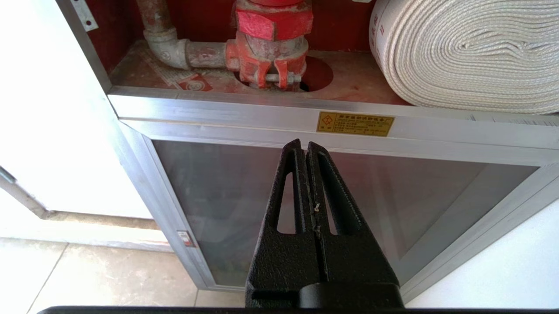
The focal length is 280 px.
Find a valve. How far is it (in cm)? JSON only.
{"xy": [272, 26], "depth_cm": 32.0}
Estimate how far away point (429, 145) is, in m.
0.377
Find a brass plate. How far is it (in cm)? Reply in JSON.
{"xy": [354, 123], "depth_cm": 36.1}
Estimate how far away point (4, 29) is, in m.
0.510
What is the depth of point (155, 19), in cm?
35.6
